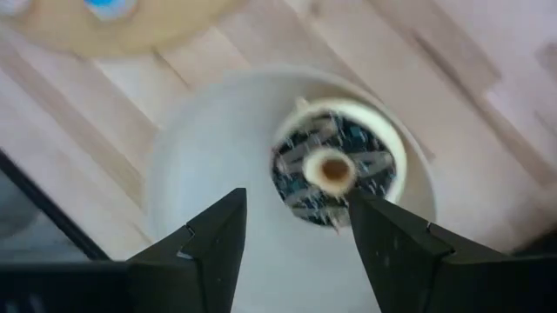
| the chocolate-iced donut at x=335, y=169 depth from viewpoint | 16.8 centimeters |
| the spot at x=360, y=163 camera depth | 15.8 centimeters |
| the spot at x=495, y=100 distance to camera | 16.8 centimeters |
